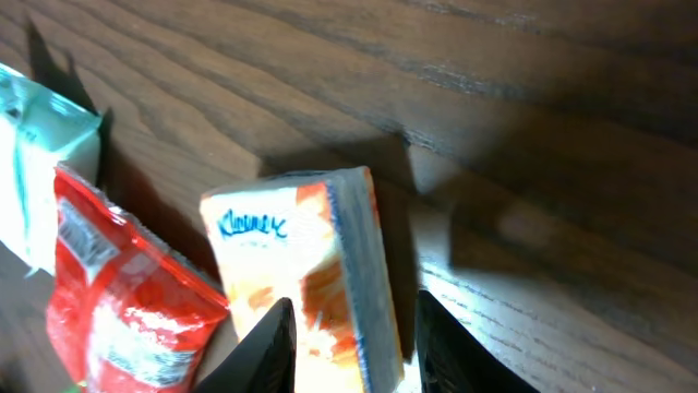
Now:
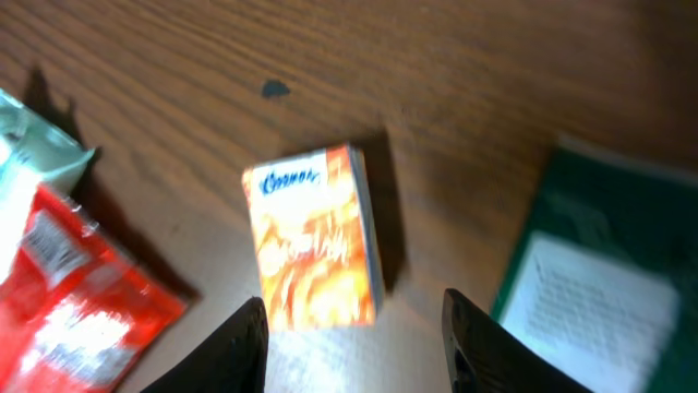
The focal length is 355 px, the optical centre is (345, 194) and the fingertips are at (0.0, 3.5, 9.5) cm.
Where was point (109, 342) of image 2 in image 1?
[164, 341]
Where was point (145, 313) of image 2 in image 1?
[193, 308]
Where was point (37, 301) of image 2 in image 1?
[81, 299]
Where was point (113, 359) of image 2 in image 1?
[172, 360]
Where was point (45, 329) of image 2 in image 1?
[95, 328]
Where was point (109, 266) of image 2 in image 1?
[143, 256]
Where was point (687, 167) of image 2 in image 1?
out of view
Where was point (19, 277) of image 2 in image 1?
[60, 273]
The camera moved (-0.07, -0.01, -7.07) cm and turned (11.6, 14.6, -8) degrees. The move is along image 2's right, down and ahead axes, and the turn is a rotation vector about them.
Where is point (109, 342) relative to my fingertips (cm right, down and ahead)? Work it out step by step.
In image 1: (164, 341)
Lens distortion: small
With the camera's turn undone = (164, 341) rotated by (-11.6, -14.6, 8) degrees = (-39, 434)
Shift in x = -39 - 109 = -148 px
Pixels from centre = -39 - 345 = -384 px
Depth = (focal length * move right - pixels from centre * move ahead) / shift = (355 * (-0.07) - (-384) * (-7.07)) / (-148) = (-24.85 - 2714.88) / (-148) = -2739.73 / (-148) = 18.5 cm
Right of the camera ≈ -12.5 cm
Down from the camera ≈ 7.7 cm
From the fingertips = (right, down, depth) - fingertips = (-12.5, 7.7, 18.5) - (0.0, 3.5, 9.5) = (-12.5, 4.2, 9.0) cm
Would the fingertips close on that exact spot? no
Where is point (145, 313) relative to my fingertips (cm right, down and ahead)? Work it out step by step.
In image 1: (193, 308)
Lens distortion: small
With the camera's turn undone = (193, 308) rotated by (-11.6, -14.6, 8) degrees = (21, 387)
Shift in x = 21 - 145 = -124 px
Pixels from centre = 21 - 345 = -324 px
Depth = (focal length * move right - pixels from centre * move ahead) / shift = (355 * (-0.07) - (-324) * (-7.07)) / (-124) = (-24.85 - 2290.68) / (-124) = -2315.53 / (-124) = 18.7 cm
Right of the camera = (x - centre x) * depth / focal length = (145 - 345) * 18.7 / 355 = -10.5 cm
Down from the camera = (y - centre y) * depth / focal length = (313 - 194) * 18.7 / 355 = 6.3 cm
From the fingertips = (right, down, depth) - fingertips = (-10.5, 6.3, 18.7) - (0.0, 3.5, 9.5) = (-10.5, 2.8, 9.2) cm
Would the fingertips close on that exact spot? no
